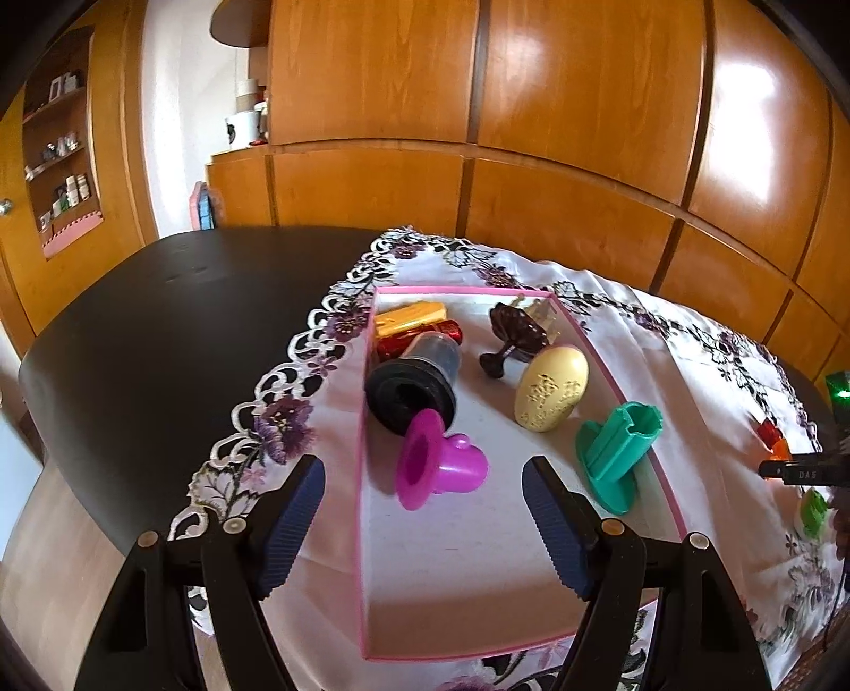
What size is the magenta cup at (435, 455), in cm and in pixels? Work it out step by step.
Real size: about 4.6 cm
Opposite edges: (420, 411), (447, 491)
Size in the image = sqrt((447 - 420)^2 + (491 - 411)^2) = 84 px
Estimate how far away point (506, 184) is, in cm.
44.0
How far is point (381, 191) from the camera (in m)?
0.492
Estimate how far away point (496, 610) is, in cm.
13.1
